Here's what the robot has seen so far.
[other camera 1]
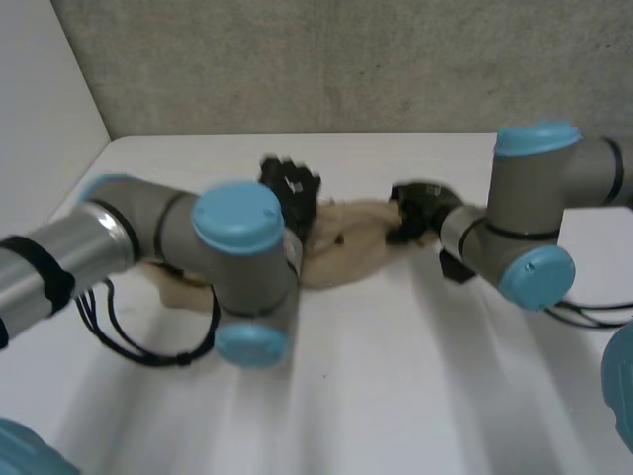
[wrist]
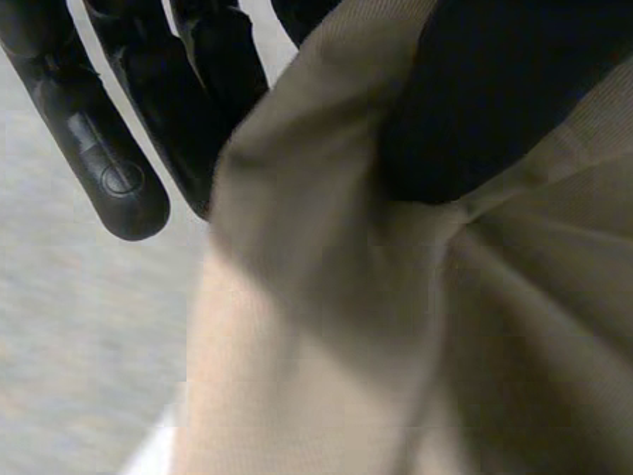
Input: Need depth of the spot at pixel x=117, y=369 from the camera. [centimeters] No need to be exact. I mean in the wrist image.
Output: 57 cm.
